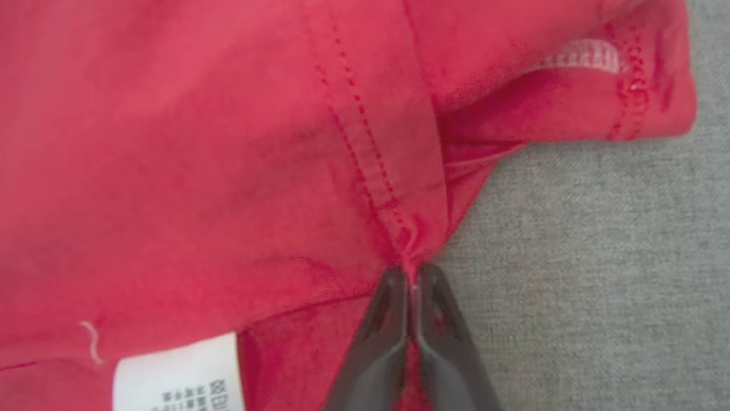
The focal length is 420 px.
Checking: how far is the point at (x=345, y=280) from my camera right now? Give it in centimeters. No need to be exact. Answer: approx. 10 centimeters
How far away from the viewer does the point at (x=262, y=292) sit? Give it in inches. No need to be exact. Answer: approx. 4 inches
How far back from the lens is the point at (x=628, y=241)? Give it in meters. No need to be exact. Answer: approx. 0.09 meters
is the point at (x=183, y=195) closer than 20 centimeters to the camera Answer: yes
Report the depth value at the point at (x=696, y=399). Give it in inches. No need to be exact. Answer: approx. 3 inches
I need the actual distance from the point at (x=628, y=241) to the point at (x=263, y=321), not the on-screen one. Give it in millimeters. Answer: approx. 93 millimeters
